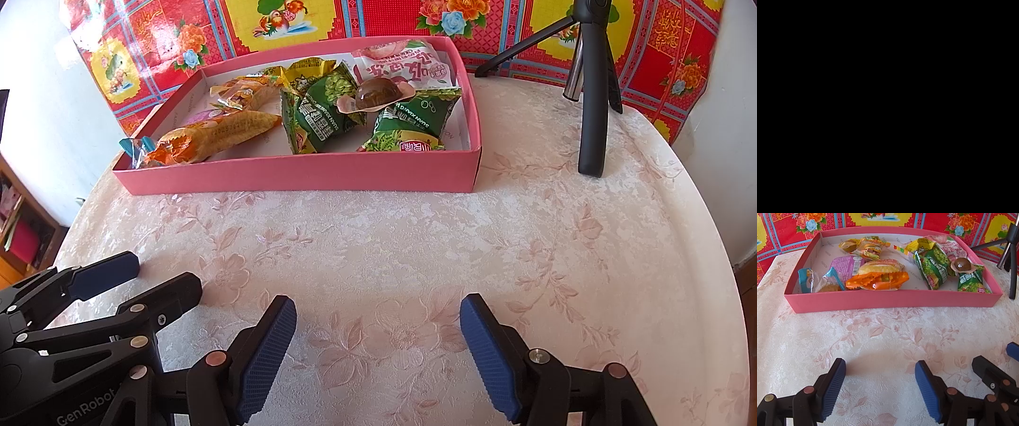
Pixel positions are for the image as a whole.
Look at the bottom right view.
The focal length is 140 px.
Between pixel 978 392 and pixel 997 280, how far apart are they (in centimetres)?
24.8

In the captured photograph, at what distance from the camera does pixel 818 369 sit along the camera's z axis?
114 mm

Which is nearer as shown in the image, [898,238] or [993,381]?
[993,381]

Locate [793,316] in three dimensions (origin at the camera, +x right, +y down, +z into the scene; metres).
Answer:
(-0.111, -0.004, 0.143)

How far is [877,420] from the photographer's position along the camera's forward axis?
9.6 cm

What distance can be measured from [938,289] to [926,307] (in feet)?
0.130

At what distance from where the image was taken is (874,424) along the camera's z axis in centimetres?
9.4

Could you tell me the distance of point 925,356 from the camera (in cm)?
13.2

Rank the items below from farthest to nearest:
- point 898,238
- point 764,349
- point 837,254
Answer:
point 898,238, point 837,254, point 764,349

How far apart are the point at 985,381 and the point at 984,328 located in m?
0.087

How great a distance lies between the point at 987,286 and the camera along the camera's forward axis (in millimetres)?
186

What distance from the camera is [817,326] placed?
13.9 cm

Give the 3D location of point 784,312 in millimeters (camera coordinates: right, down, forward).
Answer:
(-128, -10, 144)

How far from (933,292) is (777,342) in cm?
17.8

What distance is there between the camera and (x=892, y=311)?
0.158m

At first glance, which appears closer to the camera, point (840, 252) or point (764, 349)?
point (764, 349)

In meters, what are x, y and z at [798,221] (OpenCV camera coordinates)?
(-0.165, -0.188, 0.183)

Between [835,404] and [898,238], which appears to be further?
[898,238]

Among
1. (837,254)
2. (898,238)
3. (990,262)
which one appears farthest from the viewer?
(990,262)

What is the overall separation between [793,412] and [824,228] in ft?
0.928

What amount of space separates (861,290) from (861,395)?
0.093 meters

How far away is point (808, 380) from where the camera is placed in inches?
4.22

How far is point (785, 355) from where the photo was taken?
116mm
